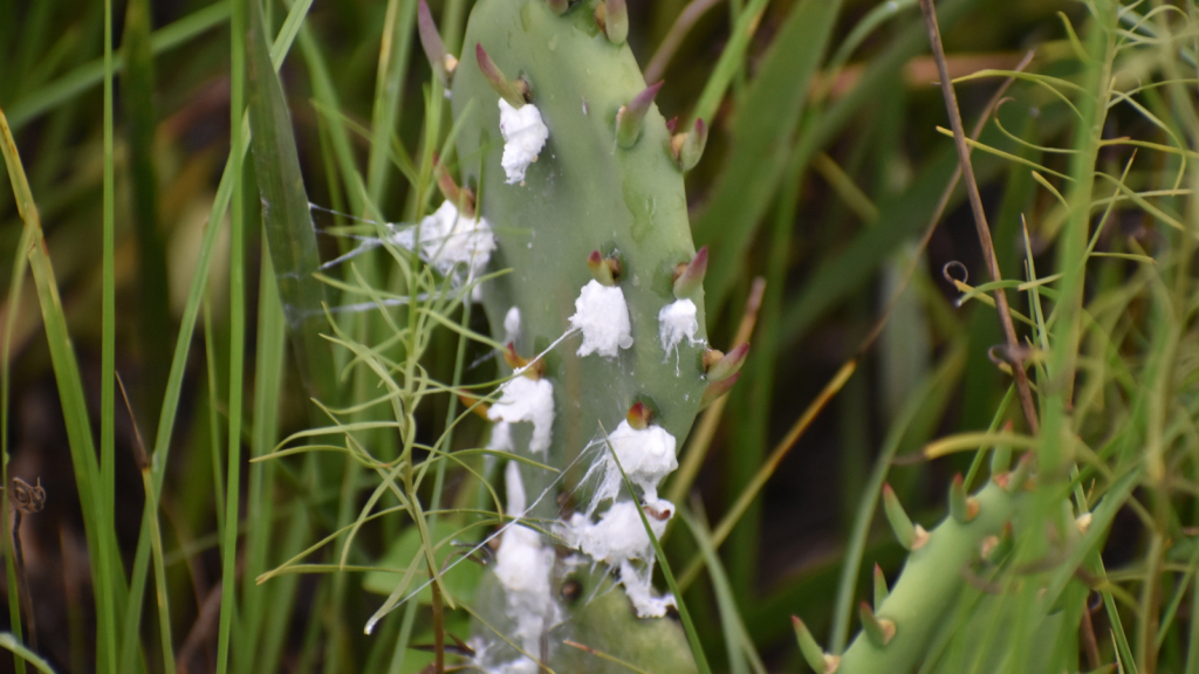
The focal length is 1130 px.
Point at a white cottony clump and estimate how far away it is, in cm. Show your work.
Location: (525, 571)
Edge pixels: (509, 463), (536, 651)
Span in pixels = sqrt((536 - 509)^2 + (651 - 463)^2) = 190 px
True span: about 3.8 cm
Distance from the camera = focal length * true span / span in pixels = 1130 * 3.8 / 190 = 22.6 cm
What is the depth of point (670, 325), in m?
0.194
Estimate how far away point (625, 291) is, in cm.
20.0
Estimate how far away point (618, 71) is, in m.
0.192
